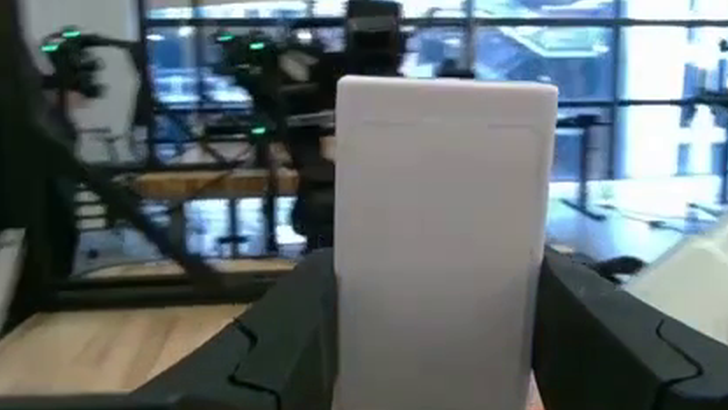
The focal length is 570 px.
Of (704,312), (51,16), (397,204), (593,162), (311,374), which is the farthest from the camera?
(593,162)

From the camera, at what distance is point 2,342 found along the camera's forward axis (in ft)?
2.11

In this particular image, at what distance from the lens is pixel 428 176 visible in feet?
0.33

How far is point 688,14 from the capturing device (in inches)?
154.74

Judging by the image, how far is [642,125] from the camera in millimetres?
4045

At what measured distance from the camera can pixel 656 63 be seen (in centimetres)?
398.9

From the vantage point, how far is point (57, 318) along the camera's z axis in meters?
0.71

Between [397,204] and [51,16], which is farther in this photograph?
[51,16]

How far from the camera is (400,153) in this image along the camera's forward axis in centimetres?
9.9

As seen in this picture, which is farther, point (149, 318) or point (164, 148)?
point (164, 148)

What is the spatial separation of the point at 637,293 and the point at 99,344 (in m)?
0.54

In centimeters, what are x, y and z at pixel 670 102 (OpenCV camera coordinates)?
(223.7, -74.7, 402.4)

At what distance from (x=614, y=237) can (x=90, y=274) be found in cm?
322.9

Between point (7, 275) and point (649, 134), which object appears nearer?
point (7, 275)

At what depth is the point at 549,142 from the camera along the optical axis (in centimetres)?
9.7

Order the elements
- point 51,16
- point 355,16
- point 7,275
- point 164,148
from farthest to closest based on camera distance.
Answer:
point 51,16
point 164,148
point 7,275
point 355,16

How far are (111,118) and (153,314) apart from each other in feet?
9.28

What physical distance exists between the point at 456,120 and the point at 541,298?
0.03 m

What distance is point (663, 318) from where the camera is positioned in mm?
75

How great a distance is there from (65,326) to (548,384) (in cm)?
70.9

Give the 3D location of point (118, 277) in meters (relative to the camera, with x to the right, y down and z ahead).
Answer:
(-0.329, 0.097, 0.781)

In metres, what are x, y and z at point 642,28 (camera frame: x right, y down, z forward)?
(1.998, -1.262, 3.940)

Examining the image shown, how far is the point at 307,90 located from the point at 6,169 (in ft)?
1.36
